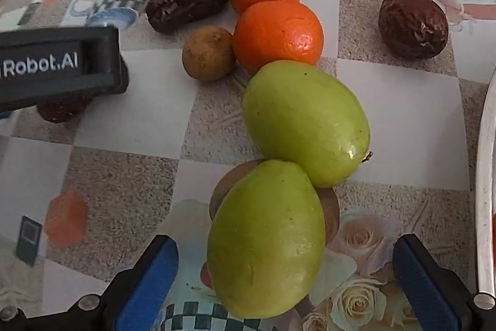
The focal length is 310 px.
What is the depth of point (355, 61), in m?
0.150
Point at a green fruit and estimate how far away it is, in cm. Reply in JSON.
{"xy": [266, 233], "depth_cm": 8.7}
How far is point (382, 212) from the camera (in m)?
0.125
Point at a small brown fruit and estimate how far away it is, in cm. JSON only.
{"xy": [208, 56], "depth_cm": 13.0}
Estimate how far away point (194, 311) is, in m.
0.112
